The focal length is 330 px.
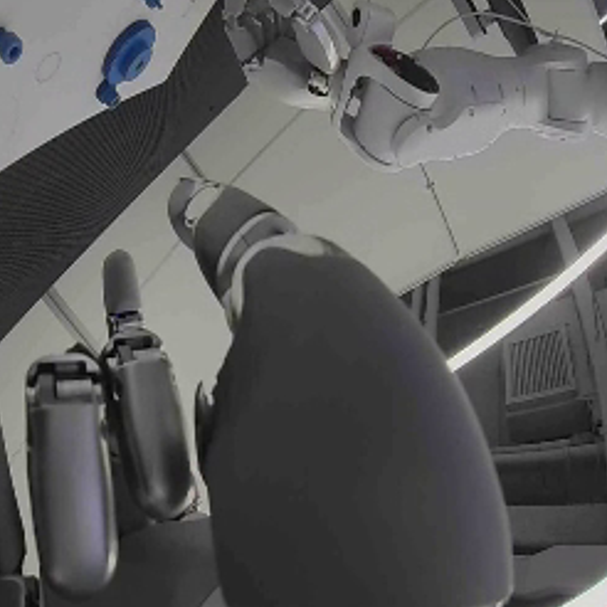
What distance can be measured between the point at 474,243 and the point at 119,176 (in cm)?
149.7

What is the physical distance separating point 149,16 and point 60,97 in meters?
0.106

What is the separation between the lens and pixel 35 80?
6.58 inches

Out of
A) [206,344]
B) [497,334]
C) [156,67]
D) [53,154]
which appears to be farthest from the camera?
[497,334]

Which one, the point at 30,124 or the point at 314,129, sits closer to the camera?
the point at 30,124

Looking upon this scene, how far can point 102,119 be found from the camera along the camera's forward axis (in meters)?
0.338

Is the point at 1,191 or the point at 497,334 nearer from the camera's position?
the point at 1,191

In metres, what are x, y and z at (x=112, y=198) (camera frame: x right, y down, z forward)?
(-0.423, -0.200, 0.655)

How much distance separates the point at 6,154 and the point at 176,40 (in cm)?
23.7

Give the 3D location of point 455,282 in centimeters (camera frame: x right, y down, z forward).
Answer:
(136.4, -15.6, 290.0)

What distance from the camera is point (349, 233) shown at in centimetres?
152.7

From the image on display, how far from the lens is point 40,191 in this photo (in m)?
0.313

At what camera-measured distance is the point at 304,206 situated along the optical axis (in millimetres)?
1494

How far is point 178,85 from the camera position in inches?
19.57

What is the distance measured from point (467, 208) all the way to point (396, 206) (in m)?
0.341

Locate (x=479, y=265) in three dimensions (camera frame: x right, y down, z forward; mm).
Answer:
(1610, -282, 2884)

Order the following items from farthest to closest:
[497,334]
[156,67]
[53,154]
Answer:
[497,334]
[156,67]
[53,154]

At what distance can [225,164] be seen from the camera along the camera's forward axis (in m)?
1.433

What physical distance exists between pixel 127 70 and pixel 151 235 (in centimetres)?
101.7

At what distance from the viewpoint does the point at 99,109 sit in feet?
0.975

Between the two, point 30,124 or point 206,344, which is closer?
point 30,124

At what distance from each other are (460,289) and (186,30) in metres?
2.995

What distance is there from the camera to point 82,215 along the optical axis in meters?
0.548
